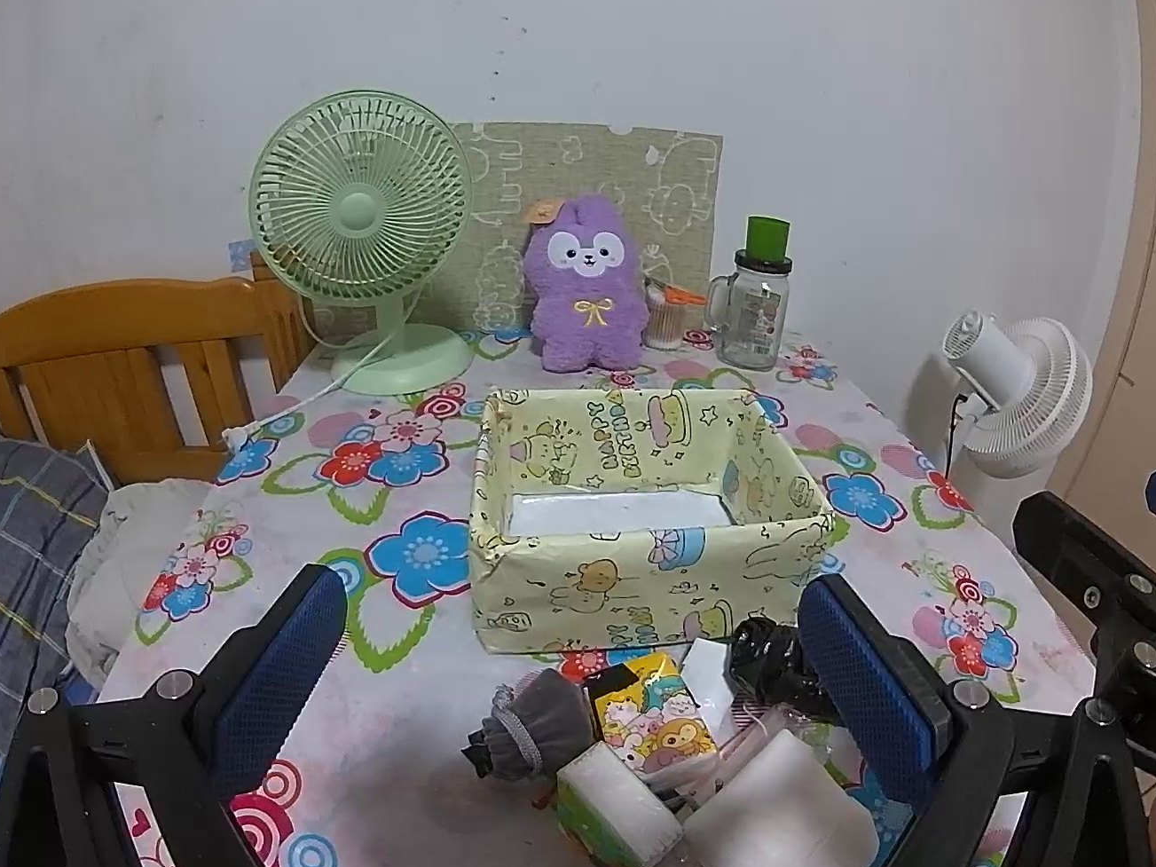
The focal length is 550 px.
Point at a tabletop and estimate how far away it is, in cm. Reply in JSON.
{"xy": [386, 468], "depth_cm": 46.0}
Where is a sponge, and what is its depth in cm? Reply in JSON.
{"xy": [621, 806], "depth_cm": 16.4}
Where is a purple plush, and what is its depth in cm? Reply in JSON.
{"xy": [585, 295], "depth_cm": 61.0}
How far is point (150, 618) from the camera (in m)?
0.283
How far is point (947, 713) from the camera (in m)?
0.058
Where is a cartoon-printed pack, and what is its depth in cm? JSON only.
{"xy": [656, 721], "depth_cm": 23.0}
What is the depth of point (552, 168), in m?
0.647
